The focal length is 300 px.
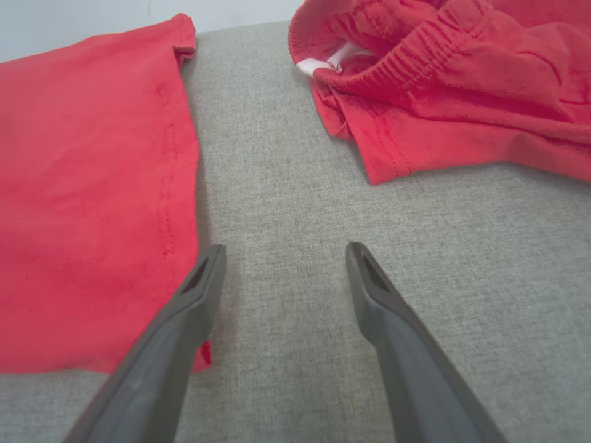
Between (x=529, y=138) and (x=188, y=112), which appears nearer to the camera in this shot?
(x=529, y=138)

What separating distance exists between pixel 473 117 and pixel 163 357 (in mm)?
142

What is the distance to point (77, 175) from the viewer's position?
0.154 meters

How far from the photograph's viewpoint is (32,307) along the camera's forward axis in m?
0.111

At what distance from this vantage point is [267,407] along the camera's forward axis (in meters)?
0.089

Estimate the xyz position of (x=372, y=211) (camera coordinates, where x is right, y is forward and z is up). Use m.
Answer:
(0.033, 0.130, 0.004)

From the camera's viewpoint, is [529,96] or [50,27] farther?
[50,27]

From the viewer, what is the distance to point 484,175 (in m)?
0.141

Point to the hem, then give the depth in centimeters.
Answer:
[173,154], 15.6 centimeters

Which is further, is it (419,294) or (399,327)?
(419,294)

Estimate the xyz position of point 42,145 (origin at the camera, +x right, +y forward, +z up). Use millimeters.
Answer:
(-142, 171, 43)

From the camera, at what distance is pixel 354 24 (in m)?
0.162

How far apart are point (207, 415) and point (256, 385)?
17 millimetres

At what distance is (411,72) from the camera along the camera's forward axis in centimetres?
12.5

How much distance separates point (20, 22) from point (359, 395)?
64.8 cm

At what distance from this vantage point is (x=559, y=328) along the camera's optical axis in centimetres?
9.7

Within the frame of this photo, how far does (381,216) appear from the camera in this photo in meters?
0.128

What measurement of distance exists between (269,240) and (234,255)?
15mm
